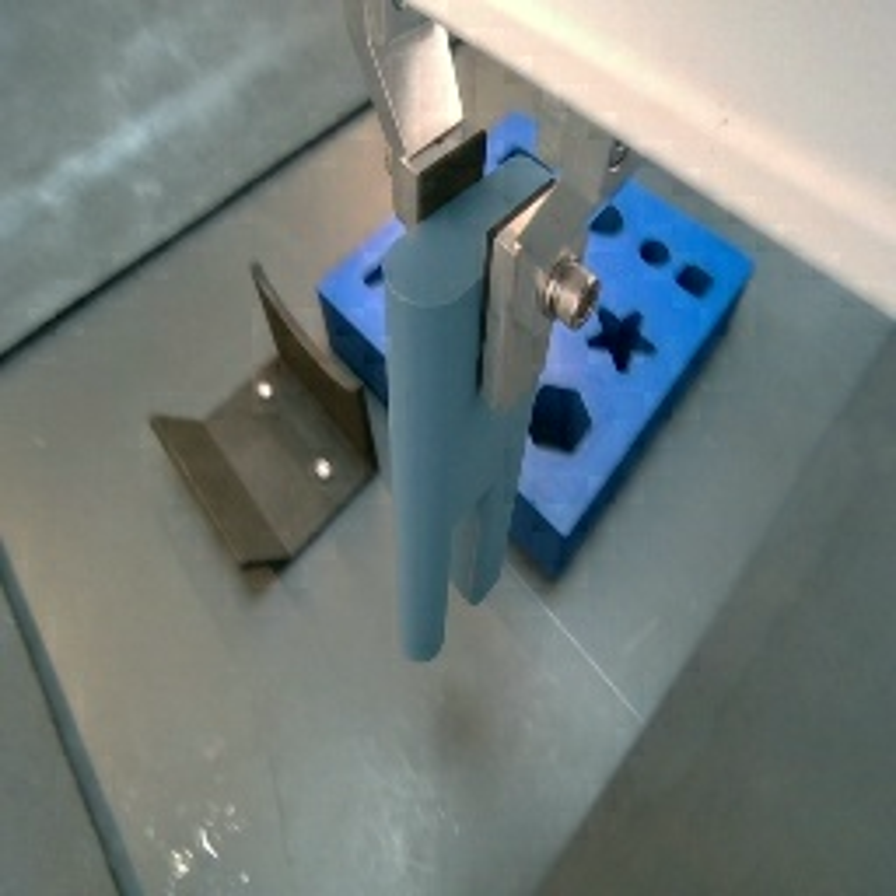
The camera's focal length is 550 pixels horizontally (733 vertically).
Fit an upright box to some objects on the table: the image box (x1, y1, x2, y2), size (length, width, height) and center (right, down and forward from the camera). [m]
- black metal bracket: [150, 262, 378, 567]; [0.119, 0.105, 0.061]; [-0.127, -0.007, 0.372] m

